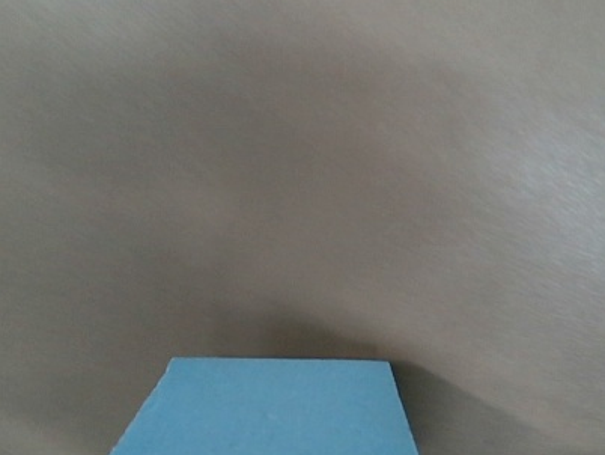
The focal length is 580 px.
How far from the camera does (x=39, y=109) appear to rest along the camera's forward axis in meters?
0.171

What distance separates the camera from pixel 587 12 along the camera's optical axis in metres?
0.146

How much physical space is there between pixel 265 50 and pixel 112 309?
3.48 inches

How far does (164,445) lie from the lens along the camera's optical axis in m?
0.115

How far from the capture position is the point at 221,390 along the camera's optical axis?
139 mm

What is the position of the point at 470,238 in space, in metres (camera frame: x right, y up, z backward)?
(0.046, -0.003, -0.158)

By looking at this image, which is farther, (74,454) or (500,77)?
(74,454)

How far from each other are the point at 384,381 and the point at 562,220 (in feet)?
0.209

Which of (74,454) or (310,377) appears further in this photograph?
(74,454)

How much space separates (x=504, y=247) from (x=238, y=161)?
0.077 meters

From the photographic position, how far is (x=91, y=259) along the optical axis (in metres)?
0.175

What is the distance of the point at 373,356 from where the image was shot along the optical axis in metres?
0.167

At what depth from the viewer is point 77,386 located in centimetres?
18.3

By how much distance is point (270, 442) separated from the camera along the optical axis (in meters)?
0.116

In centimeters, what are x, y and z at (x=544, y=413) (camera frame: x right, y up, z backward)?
(6.9, -5.3, -16.2)

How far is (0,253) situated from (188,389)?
0.271ft

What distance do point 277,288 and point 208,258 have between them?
0.022m

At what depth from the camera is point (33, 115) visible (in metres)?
0.171

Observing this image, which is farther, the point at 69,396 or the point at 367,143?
the point at 69,396

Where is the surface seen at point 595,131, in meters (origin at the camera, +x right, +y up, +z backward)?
(0.075, 0.024, -0.149)

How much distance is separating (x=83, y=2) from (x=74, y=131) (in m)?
0.035
